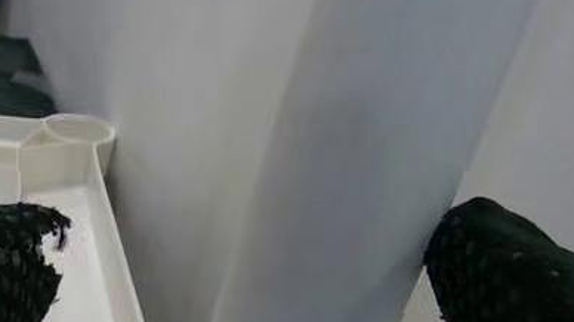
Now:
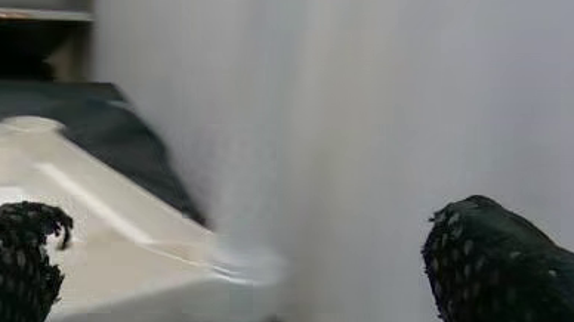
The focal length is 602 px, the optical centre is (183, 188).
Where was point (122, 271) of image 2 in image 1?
out of view
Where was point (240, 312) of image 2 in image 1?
out of view
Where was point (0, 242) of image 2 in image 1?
on the gripper
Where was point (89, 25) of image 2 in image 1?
out of view
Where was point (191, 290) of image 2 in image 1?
out of view
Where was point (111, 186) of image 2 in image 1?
out of view
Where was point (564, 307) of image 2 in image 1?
on the gripper
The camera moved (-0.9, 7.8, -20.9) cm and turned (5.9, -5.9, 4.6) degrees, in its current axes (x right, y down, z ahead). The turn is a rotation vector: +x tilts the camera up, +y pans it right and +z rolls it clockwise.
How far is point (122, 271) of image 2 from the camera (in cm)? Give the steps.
Same point in image 1: out of view, so can't triangulate
Estimated depth ≈ 36.7 cm
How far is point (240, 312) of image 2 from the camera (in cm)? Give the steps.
Same point in image 1: out of view, so can't triangulate
Estimated depth ≈ 34.1 cm
